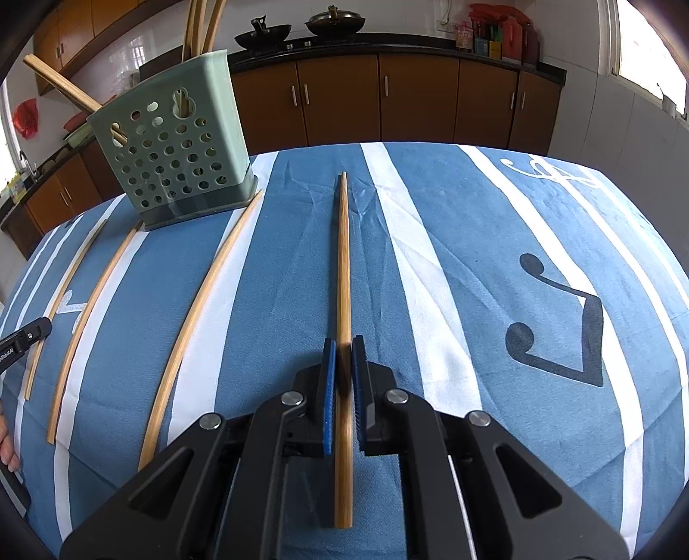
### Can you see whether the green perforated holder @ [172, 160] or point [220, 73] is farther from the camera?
green perforated holder @ [172, 160]

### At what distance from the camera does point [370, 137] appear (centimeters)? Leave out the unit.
122.1

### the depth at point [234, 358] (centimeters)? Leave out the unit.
12.9

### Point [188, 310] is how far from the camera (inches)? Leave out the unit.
6.0

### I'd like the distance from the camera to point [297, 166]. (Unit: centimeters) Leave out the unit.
26.5

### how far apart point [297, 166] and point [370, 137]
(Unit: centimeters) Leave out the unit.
114.8

